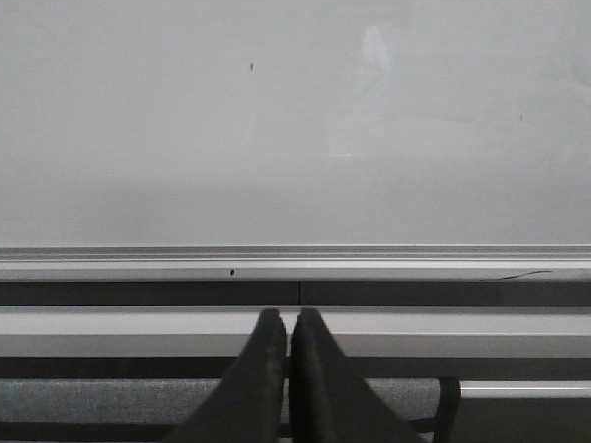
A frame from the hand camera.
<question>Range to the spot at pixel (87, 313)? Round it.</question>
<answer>I'd say 27 cm.</answer>
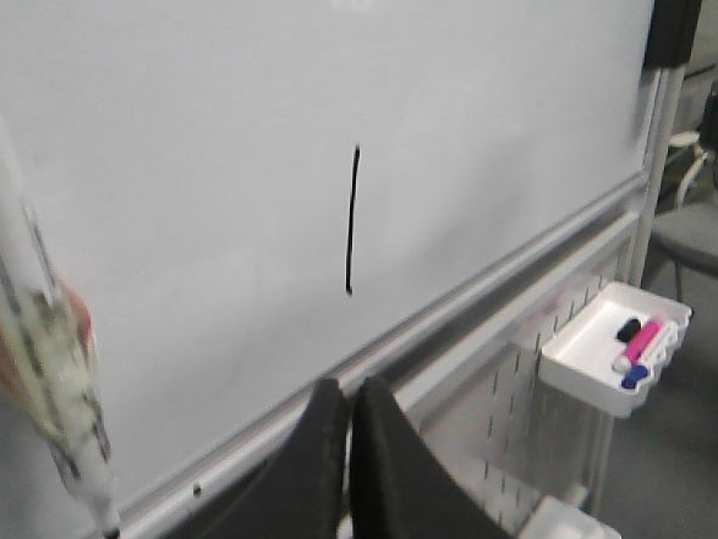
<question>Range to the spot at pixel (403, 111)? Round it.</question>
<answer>I'd say 27 cm.</answer>
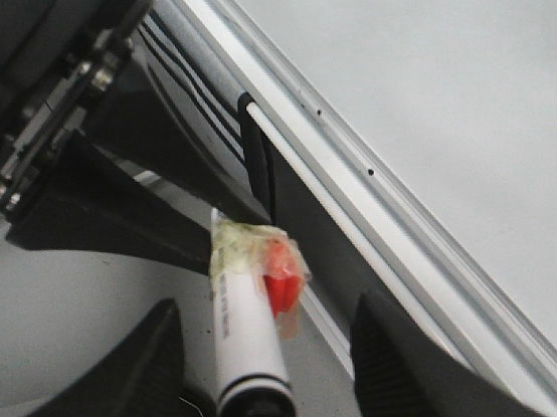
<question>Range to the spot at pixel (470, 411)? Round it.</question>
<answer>I'd say 7 cm.</answer>
